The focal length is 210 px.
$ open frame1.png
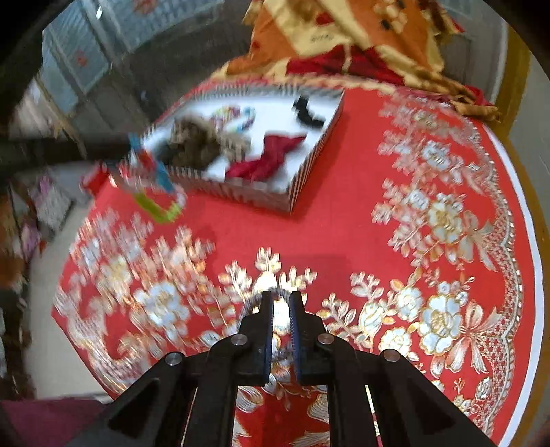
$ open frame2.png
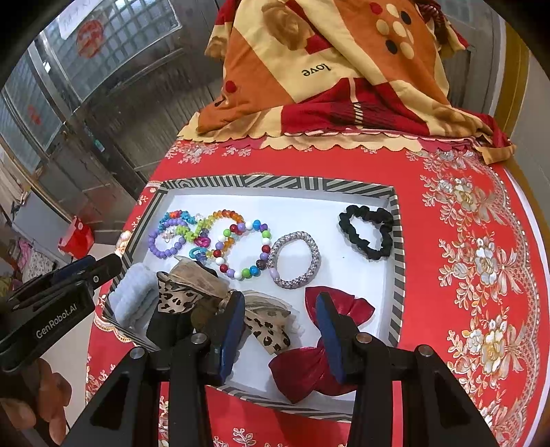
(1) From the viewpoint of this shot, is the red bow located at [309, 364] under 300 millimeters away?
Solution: Yes
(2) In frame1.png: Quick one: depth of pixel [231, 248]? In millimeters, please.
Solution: 205
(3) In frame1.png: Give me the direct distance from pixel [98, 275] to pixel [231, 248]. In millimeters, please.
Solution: 226
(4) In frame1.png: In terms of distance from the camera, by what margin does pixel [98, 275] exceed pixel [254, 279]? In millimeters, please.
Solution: 42
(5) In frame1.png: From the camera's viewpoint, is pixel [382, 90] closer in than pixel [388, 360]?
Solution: No
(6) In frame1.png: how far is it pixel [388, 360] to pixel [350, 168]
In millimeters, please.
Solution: 215
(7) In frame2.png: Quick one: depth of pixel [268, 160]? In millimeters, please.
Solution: 317
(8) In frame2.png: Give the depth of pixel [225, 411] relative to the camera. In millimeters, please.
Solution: 161
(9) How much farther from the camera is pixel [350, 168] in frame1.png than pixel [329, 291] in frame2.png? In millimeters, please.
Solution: 34
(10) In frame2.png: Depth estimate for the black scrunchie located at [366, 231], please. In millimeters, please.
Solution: 221
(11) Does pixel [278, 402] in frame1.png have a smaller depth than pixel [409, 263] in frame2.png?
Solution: Yes
